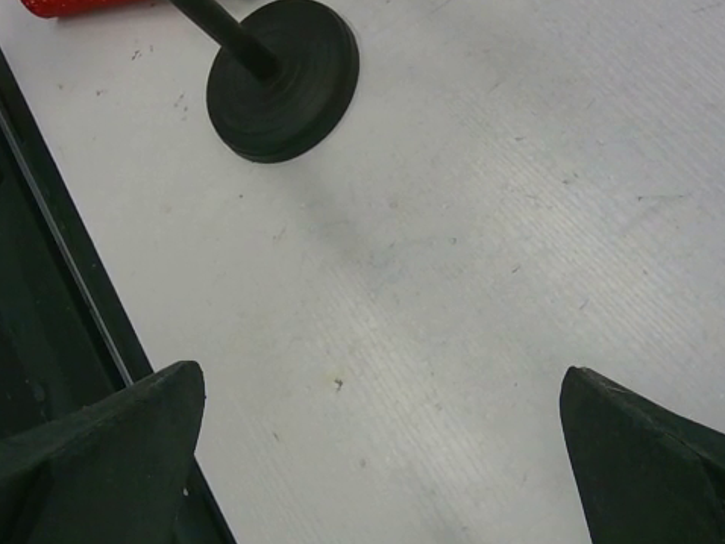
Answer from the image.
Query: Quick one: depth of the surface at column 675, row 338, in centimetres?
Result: Approximately 26.2 cm
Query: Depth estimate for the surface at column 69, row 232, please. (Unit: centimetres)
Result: Approximately 47.7 cm
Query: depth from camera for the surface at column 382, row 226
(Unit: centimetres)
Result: Approximately 34.5 cm
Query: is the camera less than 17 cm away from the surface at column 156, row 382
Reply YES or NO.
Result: YES
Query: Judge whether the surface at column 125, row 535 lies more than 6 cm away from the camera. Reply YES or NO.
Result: YES
